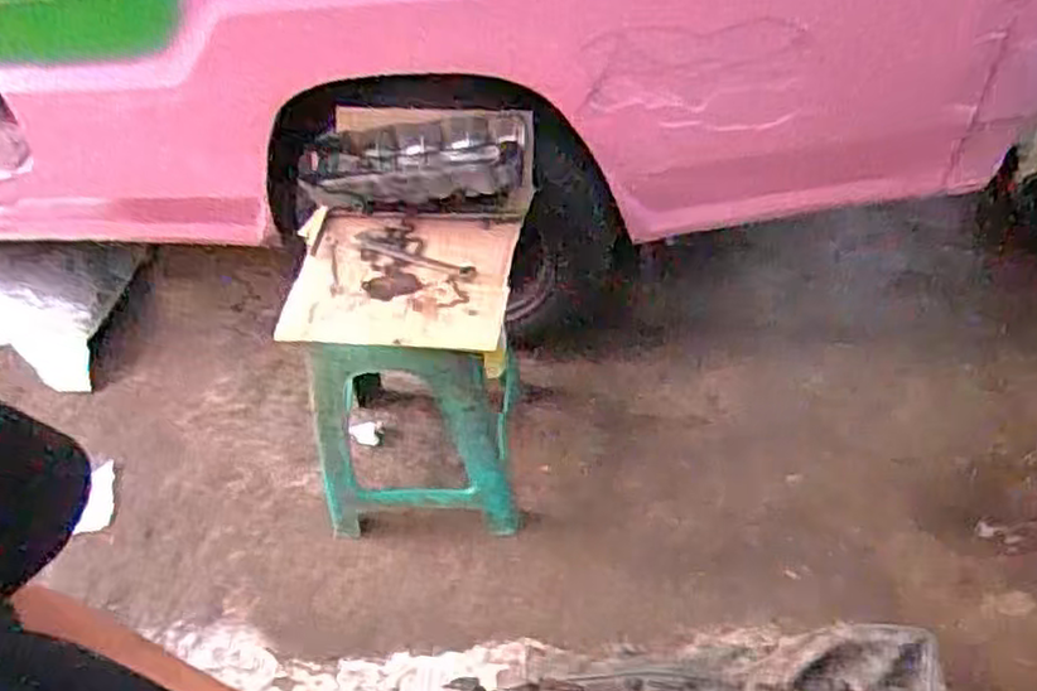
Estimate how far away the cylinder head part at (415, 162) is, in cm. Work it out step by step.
Edges: (299, 162), (533, 162)
Real size ≈ 34.9 cm
Size in pixels = 533 - 299 = 234 px
Focal length ≈ 860 px
Depth = focal length · real size / size in pixels = 860 · 34.9 / 234 = 128.3 cm
